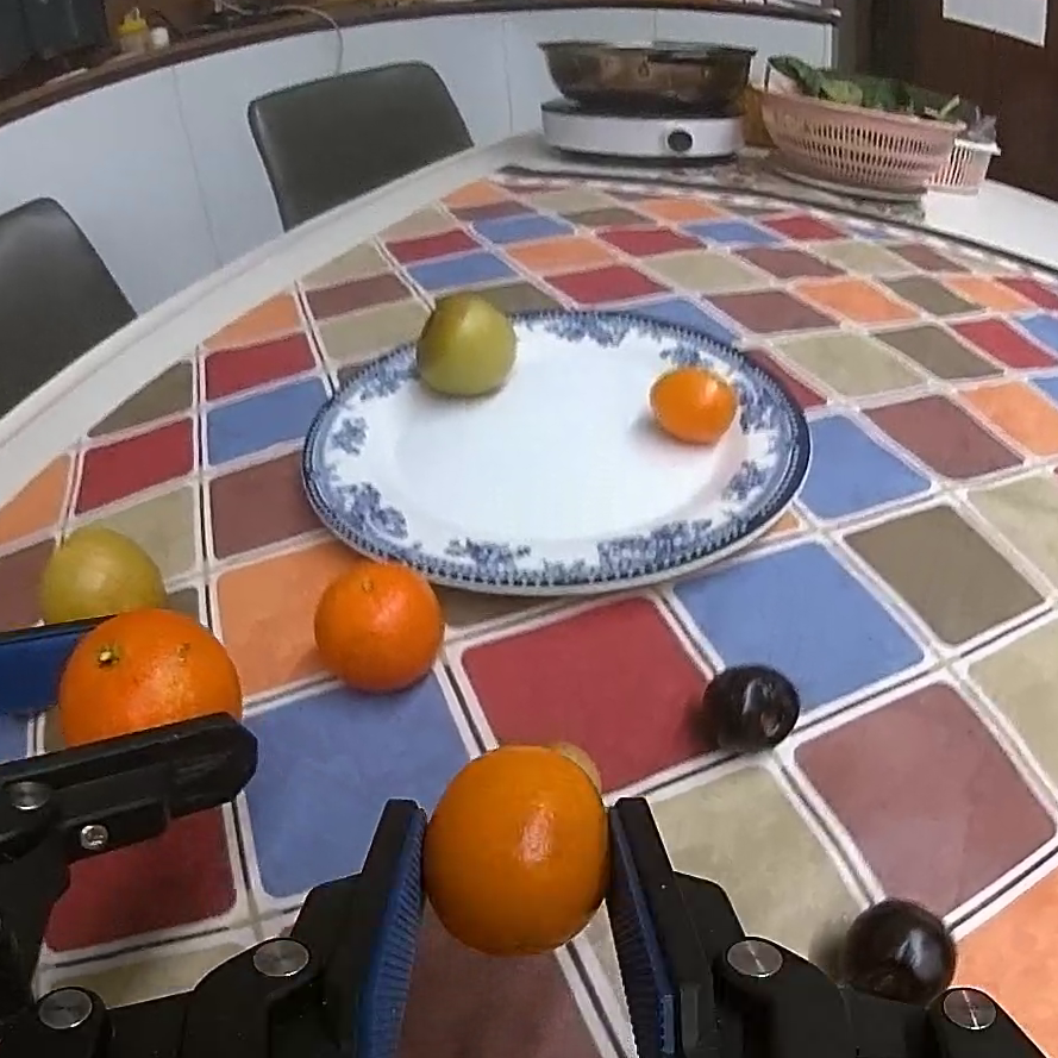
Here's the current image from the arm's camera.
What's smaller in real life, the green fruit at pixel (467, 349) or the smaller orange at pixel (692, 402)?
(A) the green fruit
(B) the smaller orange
(B) the smaller orange
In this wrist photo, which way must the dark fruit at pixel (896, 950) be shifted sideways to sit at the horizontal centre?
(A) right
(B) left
(B) left
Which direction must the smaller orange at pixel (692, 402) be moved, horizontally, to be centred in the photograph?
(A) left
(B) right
(A) left
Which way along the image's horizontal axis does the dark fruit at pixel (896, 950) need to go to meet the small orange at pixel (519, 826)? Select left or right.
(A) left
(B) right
(A) left
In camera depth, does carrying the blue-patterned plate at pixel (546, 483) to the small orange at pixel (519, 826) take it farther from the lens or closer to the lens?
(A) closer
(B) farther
(A) closer
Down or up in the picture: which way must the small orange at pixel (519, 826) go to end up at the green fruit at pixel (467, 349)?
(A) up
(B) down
(A) up
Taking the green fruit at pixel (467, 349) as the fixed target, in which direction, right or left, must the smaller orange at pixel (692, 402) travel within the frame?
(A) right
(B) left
(B) left
